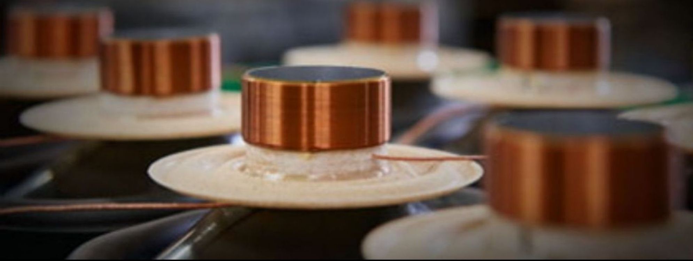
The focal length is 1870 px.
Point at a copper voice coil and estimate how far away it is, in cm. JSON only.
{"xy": [577, 169], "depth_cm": 41.0}
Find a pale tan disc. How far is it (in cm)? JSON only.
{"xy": [310, 194], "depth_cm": 46.0}
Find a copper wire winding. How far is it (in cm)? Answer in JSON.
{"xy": [161, 64], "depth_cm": 58.5}
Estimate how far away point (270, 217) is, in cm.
47.4
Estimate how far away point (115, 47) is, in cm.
59.0
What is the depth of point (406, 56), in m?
0.794
